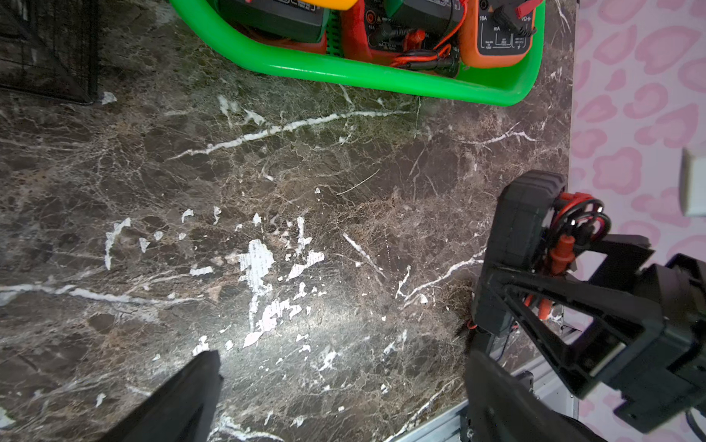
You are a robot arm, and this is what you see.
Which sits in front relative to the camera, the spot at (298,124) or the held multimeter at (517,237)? held multimeter at (517,237)
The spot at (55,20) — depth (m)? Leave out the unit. 0.178
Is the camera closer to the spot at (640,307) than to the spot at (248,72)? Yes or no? Yes.
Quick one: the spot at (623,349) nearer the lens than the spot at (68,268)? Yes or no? Yes.
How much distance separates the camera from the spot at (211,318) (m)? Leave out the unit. 0.246
